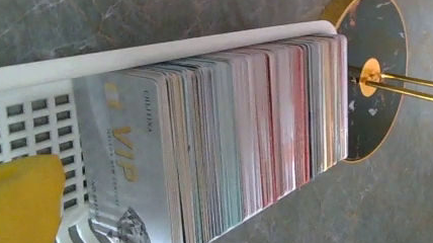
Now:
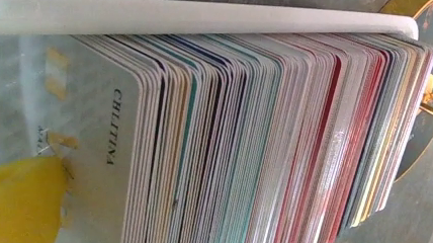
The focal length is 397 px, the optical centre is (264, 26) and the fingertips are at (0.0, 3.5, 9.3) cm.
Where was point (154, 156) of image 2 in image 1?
[171, 121]
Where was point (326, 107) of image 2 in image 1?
[268, 86]
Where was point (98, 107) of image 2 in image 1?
[137, 104]
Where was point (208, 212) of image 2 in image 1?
[210, 155]
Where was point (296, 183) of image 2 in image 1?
[264, 137]
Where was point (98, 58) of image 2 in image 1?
[132, 78]
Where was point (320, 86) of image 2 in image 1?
[260, 73]
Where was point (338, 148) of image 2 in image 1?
[288, 112]
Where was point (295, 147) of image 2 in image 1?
[255, 113]
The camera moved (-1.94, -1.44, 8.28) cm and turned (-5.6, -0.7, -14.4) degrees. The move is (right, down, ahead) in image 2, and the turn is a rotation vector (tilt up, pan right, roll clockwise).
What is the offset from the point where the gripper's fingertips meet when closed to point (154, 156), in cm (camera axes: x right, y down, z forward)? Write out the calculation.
Same point in image 1: (171, 121)
Lens distortion: small
Corrected for the turn = (171, 121) rotated by (5.6, 0.7, 14.4) degrees = (162, 56)
Disparity in y = 56 - 156 = -100 px
Pixels from centre = 56 - 26 = 30 px
Depth = (focal length * move down - pixels from centre * move ahead) / disparity = (397 * (-1.44) - 30 * 8.28) / (-100) = (-571.68 - 248.4) / (-100) = -820.08 / (-100) = 8.2 cm
Right of the camera = (x - centre x) * depth / focal length = (154 - 264) * 8.2 / 397 = -2.3 cm
Down from the camera = (y - centre y) * depth / focal length = (156 - 26) * 8.2 / 397 = 2.7 cm
Offset = (right, down, depth) - fingertips = (-2.3, 2.7, 8.2) - (0.0, 3.5, 9.3) = (-2.3, -0.8, -1.1) cm
Is that point where the fingertips would close? maybe
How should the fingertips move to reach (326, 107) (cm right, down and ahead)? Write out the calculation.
Same point in image 1: (268, 86)
Lens distortion: small
Corrected for the turn = (268, 86) rotated by (5.6, 0.7, 14.4) degrees = (263, 47)
Disparity in x = 263 - 326 = -63 px
Pixels from centre = 263 - 264 = -1 px
Depth = (focal length * move right - pixels from centre * move ahead) / disparity = (397 * (-1.94) - (-1) * 8.28) / (-63) = (-770.18 - (-8.28)) / (-63) = -761.9 / (-63) = 12.1 cm
Right of the camera = (x - centre x) * depth / focal length = (326 - 264) * 12.1 / 397 = 1.9 cm
Down from the camera = (y - centre y) * depth / focal length = (107 - 26) * 12.1 / 397 = 2.5 cm
Offset = (right, down, depth) - fingertips = (1.9, 2.5, 12.1) - (0.0, 3.5, 9.3) = (1.9, -1.0, 2.8) cm
Is that point where the fingertips would close? no
